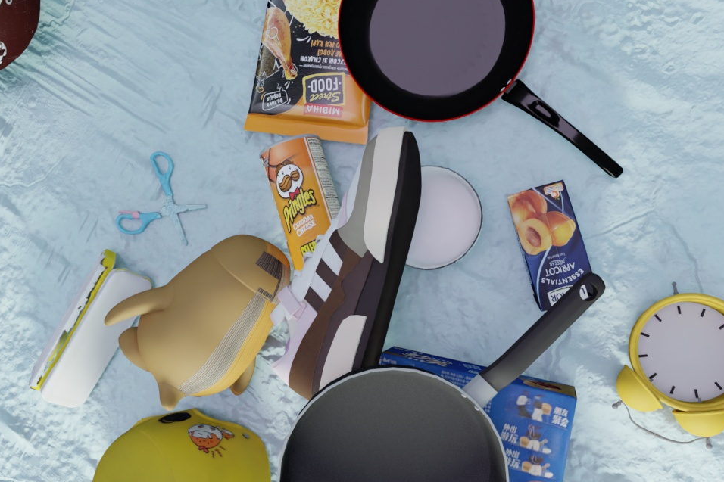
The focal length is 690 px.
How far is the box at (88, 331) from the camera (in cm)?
92.3
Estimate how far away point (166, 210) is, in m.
0.906
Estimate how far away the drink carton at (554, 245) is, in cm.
73.7
